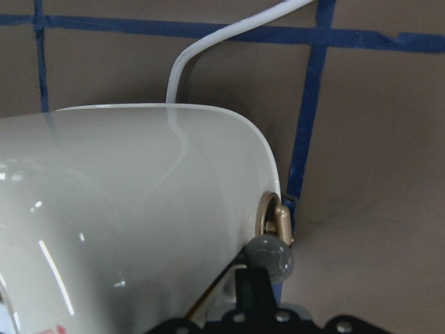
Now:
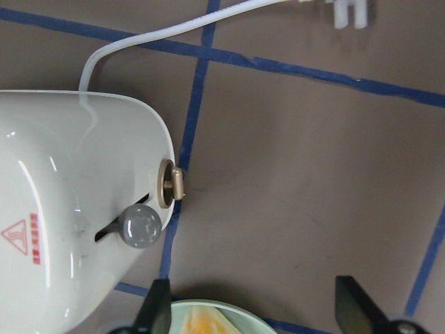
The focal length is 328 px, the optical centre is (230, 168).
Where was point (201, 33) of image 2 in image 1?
[315, 11]
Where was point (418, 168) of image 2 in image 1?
out of view
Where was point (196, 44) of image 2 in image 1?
[308, 26]
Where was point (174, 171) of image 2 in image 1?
[279, 211]
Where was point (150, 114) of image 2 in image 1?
[248, 130]
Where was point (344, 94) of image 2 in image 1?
out of view
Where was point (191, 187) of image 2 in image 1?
[306, 220]
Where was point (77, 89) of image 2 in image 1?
[165, 100]
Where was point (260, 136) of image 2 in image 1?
[409, 152]
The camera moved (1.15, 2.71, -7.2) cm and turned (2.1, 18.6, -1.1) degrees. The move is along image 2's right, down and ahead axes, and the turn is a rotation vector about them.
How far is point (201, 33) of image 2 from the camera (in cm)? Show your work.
Same point in image 1: (315, 11)
Lens distortion: small
Without the rotation = (315, 11) rotated by (-2.1, -18.6, 1.1) degrees = (209, 31)
Parallax in x = 209 - 201 = 8 px, too small to triangulate
Depth ≈ 27.4 cm
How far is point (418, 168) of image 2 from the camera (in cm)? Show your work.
Same point in image 1: out of view, so can't triangulate
Depth ≈ 27.7 cm
